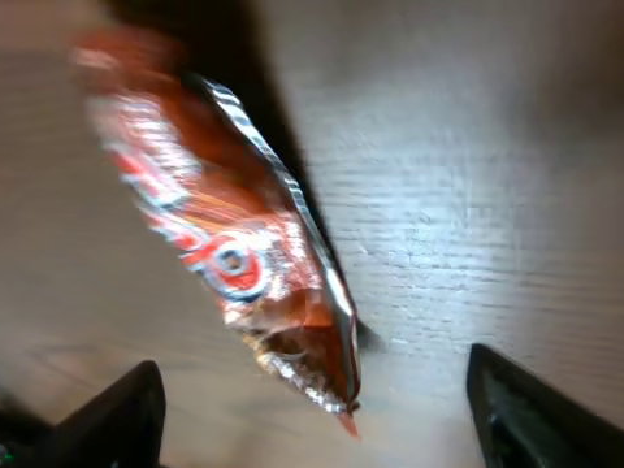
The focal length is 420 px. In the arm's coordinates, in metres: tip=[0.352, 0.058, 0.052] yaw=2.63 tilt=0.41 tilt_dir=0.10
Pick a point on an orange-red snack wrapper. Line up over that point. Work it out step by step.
Orange-red snack wrapper: at (208, 177)
Spot straight below the gripper: (364, 231)
Offset right in the image ≈ -0.042 m
Offset up in the image ≈ 0.024 m
Image right, in the arm's axes = (cos(yaw), sin(yaw)) = (cos(2.63), sin(2.63)) = (-0.872, 0.490)
Image up, in the arm's axes = (-sin(yaw), cos(yaw)) = (-0.490, -0.872)
Move = offset right * image right + offset up * image up = -0.042 * (-0.872, 0.490) + 0.024 * (-0.490, -0.872) = (0.025, -0.042) m
New position = tip + move = (0.352, 0.058) + (0.025, -0.042) = (0.377, 0.016) m
Distance to move = sqrt(0.025^2 + (-0.042)^2) = 0.049 m
Lined up before the move (within 0.02 m)? 0.049 >= 0.02, so no
